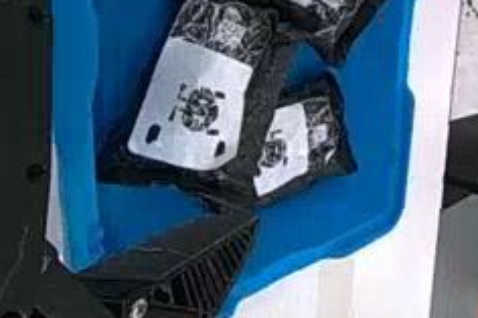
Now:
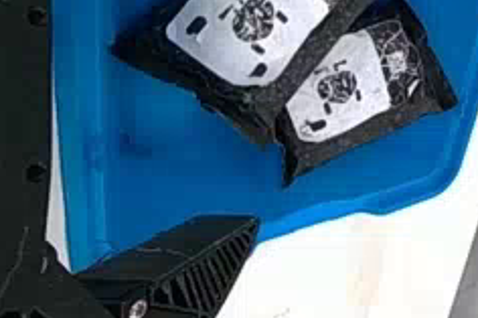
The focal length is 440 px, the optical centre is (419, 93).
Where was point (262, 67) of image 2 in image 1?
[222, 145]
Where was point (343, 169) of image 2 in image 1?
[301, 224]
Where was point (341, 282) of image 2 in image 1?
out of view
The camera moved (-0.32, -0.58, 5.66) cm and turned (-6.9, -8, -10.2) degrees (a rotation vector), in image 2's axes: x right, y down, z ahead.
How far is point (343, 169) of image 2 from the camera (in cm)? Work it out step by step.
Match in image 1: (301, 224)
Lens distortion: small
Without the rotation = (301, 224) rotated by (6.9, 8, 10.2) degrees = (351, 149)
Disparity in y = 149 - 169 = -20 px
Pixels from centre = 149 - 93 = 56 px
Depth = (focal length × move down - pixels from centre × move ahead) / disparity = (440 × (-0.58) - 56 × 5.66) / (-20) = (-255.2 - 316.96) / (-20) = -572.16 / (-20) = 28.6 cm
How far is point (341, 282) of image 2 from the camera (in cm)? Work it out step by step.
Match in image 1: out of view, so can't triangulate
Estimated depth ≈ 41.8 cm
